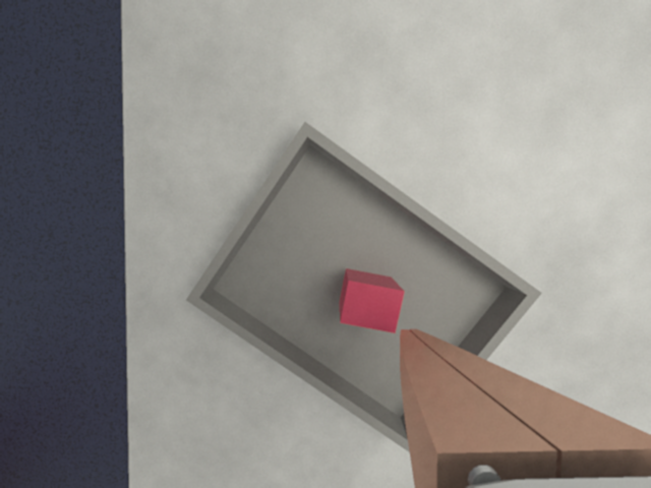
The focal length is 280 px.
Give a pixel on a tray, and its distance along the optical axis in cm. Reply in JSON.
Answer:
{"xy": [309, 260], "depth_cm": 20.0}

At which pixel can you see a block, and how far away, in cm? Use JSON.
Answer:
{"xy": [370, 301], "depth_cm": 16.4}

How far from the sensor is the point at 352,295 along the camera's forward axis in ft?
0.536

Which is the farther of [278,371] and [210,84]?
[278,371]

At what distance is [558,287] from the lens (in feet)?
0.656

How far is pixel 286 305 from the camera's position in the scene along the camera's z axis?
204 millimetres

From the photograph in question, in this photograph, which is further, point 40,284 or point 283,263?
point 40,284

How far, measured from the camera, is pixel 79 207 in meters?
1.037

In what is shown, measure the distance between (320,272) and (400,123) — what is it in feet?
0.382

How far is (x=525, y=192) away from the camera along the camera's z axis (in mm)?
194

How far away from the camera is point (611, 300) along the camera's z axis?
0.200 meters

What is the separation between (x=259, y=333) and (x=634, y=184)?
27.4 cm

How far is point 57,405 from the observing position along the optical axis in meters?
1.124

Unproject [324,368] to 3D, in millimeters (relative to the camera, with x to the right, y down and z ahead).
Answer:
(0, 91, 204)

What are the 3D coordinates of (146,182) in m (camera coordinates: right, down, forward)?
(-0.127, -0.044, 0.201)

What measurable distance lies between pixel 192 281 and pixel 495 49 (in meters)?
0.262

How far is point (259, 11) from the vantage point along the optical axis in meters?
0.187

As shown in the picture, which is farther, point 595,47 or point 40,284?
point 40,284

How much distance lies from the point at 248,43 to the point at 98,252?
46.81 inches
